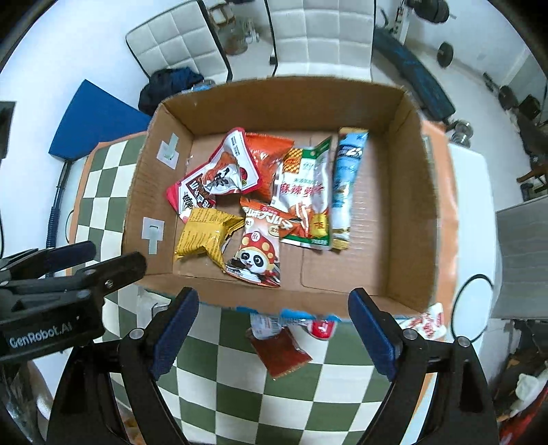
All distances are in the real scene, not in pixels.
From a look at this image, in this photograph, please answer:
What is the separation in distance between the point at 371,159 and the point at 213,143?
10.49 inches

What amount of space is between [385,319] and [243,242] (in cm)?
20.6

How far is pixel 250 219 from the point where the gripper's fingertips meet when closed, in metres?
0.146

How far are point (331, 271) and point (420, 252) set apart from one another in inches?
4.95

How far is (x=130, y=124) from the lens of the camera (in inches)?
25.59

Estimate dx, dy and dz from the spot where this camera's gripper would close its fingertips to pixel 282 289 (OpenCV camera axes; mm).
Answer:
(12, 39, 154)

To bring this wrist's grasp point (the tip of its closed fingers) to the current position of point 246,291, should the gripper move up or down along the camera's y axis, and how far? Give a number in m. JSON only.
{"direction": "down", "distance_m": 0.033}

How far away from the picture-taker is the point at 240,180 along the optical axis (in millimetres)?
258

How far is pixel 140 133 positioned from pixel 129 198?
303 mm

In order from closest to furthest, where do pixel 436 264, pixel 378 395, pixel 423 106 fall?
pixel 436 264
pixel 378 395
pixel 423 106

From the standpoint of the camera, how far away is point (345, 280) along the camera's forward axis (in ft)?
0.896

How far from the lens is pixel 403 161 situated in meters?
0.223

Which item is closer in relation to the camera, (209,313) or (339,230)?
(339,230)

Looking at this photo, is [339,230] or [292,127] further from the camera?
[292,127]

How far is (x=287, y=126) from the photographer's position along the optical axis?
307 mm

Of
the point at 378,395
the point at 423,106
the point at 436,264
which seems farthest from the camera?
the point at 423,106

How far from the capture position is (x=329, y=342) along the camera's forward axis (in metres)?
0.267

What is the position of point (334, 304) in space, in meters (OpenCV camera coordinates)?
(0.064, 0.073, 0.206)

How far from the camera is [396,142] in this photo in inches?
9.43

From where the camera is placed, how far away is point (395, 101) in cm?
20.4

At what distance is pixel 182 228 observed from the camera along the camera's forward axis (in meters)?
0.324

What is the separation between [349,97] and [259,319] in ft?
1.071

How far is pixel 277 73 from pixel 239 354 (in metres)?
0.954

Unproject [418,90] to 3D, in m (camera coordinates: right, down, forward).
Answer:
(0.931, -0.917, 0.872)

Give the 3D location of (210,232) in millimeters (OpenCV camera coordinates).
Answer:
(-82, -1, 267)

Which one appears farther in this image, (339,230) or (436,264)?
(339,230)

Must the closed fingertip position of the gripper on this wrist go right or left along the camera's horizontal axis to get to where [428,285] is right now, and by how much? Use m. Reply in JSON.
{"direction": "right", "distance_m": 0.147}
